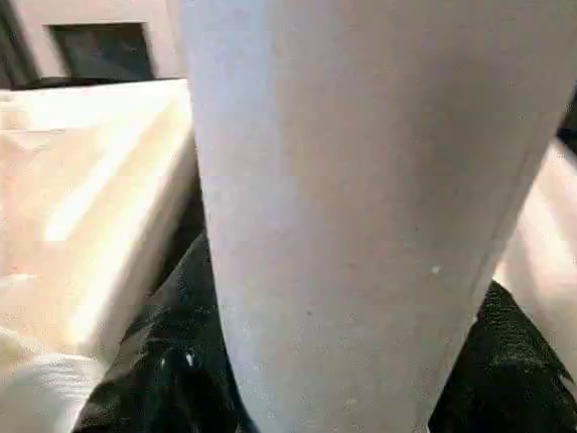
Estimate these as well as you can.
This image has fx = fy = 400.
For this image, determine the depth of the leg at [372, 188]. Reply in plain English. Seen from the camera, the leg at [372, 188] lies at a depth of 4.5cm.
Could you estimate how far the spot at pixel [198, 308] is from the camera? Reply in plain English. The estimated depth of the spot at pixel [198, 308] from the camera is 7.3cm.
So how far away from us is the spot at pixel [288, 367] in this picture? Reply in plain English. Measured from the camera, the spot at pixel [288, 367] is 6.1cm away.
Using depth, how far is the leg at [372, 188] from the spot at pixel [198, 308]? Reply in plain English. A straight line from the leg at [372, 188] to the spot at pixel [198, 308] would be 4.3cm long.
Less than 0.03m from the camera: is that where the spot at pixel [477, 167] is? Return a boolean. False
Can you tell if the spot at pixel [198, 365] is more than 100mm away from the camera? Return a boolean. False
